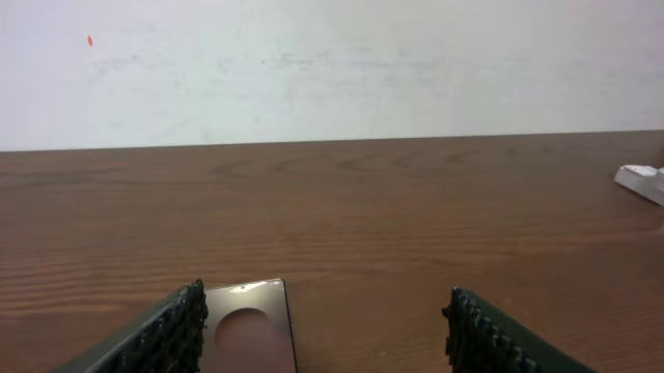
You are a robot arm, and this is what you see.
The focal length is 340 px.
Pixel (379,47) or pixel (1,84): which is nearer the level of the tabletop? Pixel (1,84)
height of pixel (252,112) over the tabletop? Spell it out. Five centimetres
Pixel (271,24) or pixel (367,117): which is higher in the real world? Pixel (271,24)
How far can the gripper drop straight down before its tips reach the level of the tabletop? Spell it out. Seventeen centimetres
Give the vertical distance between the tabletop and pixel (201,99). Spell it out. Eight centimetres
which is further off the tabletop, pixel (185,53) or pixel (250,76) Pixel (185,53)
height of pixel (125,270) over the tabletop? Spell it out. Zero centimetres
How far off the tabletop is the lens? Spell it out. Twenty-five centimetres
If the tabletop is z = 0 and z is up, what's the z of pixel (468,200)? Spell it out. Zero centimetres
